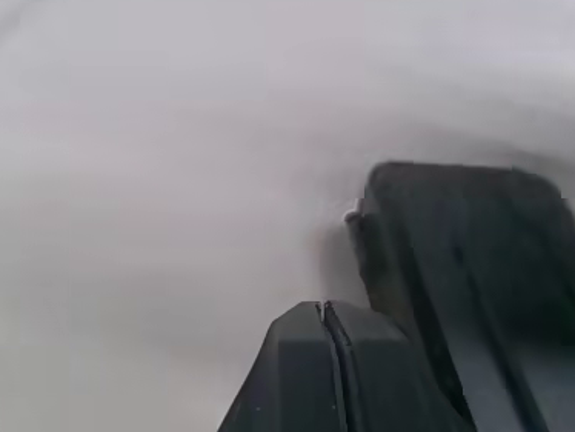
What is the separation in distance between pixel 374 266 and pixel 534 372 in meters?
0.061

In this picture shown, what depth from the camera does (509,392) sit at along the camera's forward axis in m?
0.164

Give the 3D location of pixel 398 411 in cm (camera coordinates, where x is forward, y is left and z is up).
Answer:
(6.3, -1.2, -2.1)

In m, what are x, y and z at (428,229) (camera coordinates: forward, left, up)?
(0.210, -0.048, -0.005)

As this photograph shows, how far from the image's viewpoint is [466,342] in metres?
0.177

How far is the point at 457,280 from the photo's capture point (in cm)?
19.5

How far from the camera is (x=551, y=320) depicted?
0.621 ft

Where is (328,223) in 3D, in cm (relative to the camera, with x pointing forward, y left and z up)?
(23.3, -1.5, -0.3)

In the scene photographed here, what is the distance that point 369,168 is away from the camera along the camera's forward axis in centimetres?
26.3

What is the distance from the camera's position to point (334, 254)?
8.76 inches

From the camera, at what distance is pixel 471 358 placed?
17.2cm

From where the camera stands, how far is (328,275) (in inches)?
8.44

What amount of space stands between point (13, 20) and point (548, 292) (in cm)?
27.2

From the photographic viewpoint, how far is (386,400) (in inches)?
2.51
